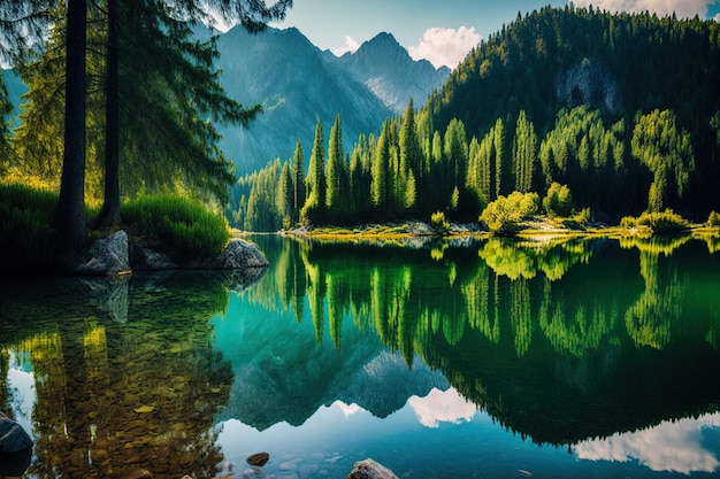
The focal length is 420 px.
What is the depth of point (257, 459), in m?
4.56
